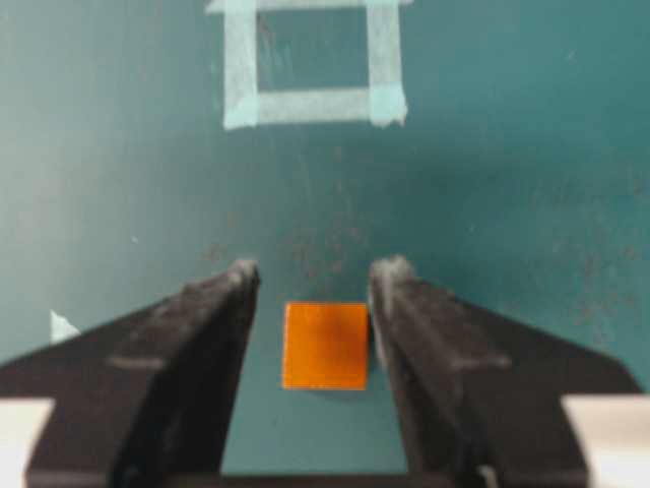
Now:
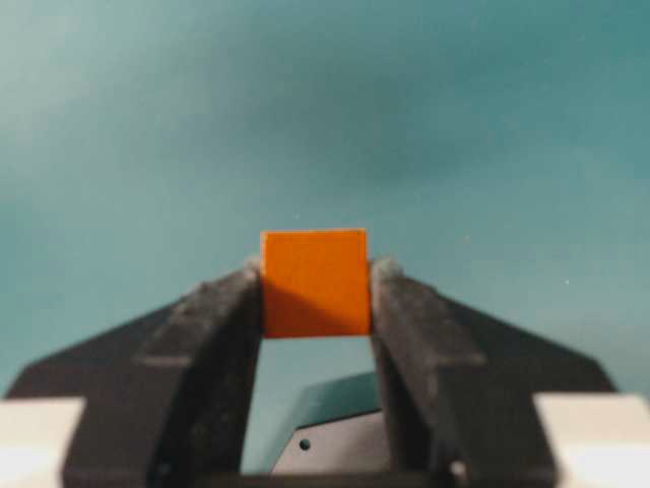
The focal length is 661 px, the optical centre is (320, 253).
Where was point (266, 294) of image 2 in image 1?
moved
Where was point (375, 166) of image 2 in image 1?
out of view
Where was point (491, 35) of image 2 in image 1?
out of view
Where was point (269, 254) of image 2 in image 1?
moved
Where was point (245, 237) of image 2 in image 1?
out of view
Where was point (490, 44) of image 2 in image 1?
out of view
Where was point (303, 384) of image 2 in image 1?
out of view
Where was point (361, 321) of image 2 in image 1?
moved
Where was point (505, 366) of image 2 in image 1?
on the gripper
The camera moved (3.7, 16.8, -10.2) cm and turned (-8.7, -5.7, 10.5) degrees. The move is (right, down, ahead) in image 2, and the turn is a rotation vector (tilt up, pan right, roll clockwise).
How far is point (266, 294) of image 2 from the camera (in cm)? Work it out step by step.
In image 1: it moved, so can't triangulate
Depth by eye ≈ 14.7 cm
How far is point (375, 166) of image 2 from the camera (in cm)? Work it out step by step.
In image 1: out of view, so can't triangulate
Depth by eye ≈ 31.3 cm
